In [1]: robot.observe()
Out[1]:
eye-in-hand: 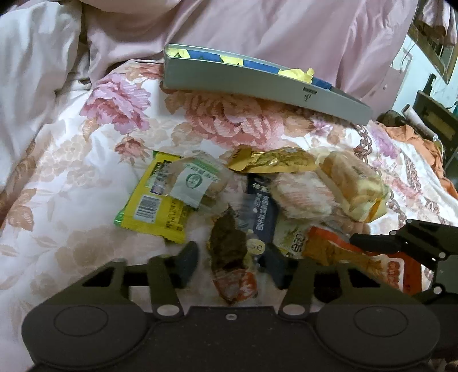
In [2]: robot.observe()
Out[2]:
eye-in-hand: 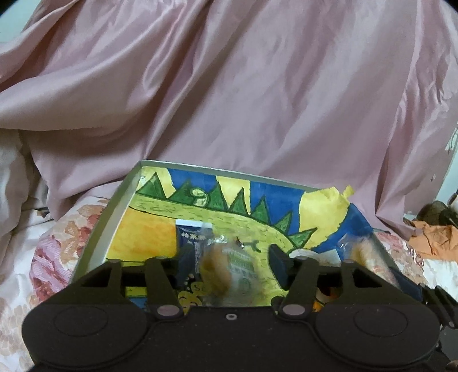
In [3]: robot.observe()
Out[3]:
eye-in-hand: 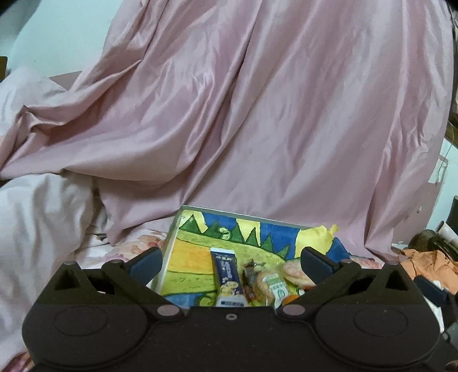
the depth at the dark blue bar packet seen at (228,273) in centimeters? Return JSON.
{"result_cm": 30.6}
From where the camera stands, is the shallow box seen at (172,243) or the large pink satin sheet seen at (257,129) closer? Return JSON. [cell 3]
{"result": "shallow box"}
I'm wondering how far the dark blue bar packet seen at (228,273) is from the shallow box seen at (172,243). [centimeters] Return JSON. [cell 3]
{"result_cm": 12.0}
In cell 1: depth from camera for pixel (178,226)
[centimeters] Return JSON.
{"result_cm": 16.2}
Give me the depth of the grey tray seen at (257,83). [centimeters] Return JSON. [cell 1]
{"result_cm": 22.0}
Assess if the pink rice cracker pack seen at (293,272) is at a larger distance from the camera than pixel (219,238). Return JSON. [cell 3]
{"result": false}
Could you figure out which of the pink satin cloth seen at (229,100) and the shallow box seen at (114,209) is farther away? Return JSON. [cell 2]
{"result": "pink satin cloth"}
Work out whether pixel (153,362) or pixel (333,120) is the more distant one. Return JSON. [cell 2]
{"result": "pixel (333,120)"}
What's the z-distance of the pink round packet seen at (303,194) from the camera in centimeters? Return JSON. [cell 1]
{"result_cm": 20.5}
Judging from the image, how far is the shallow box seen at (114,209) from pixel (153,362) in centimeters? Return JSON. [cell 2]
{"result_cm": 21.5}
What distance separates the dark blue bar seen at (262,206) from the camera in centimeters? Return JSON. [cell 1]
{"result_cm": 20.8}
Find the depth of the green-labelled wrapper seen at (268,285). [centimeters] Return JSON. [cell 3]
{"result_cm": 28.3}
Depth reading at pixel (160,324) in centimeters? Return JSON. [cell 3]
{"result_cm": 5.2}
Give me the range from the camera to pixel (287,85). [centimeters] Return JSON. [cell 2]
{"result_cm": 36.8}
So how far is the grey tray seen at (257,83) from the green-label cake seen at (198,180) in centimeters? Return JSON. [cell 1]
{"result_cm": 13.9}
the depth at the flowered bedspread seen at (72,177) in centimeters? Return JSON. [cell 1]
{"result_cm": 17.7}
